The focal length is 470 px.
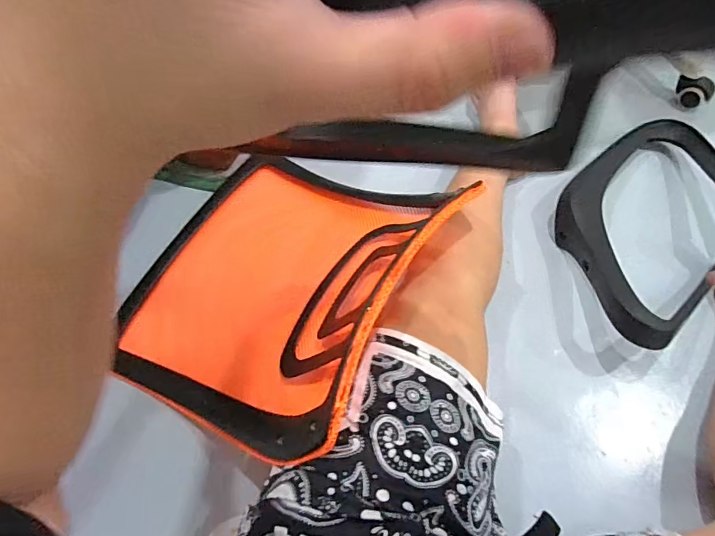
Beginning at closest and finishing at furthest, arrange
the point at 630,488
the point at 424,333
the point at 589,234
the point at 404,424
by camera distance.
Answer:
the point at 404,424 < the point at 424,333 < the point at 630,488 < the point at 589,234

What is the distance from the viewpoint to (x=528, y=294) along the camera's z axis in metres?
0.695

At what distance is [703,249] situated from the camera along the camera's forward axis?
722 millimetres

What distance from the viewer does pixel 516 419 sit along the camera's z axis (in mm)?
609

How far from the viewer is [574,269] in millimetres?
707

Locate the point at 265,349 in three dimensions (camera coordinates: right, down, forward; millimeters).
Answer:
(-121, 109, 642)

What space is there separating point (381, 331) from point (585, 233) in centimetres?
36.0

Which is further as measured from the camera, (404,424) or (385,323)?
(385,323)

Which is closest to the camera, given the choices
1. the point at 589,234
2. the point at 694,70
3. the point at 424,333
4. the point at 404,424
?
the point at 404,424

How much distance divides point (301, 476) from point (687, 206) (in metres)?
0.751

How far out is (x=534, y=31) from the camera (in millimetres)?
84

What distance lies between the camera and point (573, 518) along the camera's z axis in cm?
54.2

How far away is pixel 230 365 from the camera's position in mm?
621

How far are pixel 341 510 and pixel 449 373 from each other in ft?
0.547

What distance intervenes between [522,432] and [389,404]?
0.810ft

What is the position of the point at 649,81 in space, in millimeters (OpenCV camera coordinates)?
(567, -363, 878)

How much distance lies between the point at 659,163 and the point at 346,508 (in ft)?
2.553

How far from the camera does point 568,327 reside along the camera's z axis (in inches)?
26.34

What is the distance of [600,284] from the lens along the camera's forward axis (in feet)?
2.091

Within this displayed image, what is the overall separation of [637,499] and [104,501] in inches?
24.48

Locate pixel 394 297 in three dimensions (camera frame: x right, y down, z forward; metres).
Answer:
(0.042, 0.034, 0.531)

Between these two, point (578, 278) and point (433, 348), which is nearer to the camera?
point (433, 348)

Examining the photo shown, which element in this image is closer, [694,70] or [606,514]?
[606,514]
